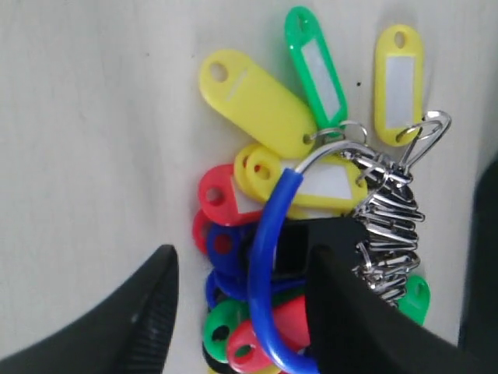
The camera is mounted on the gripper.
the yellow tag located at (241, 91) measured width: 2.0 cm
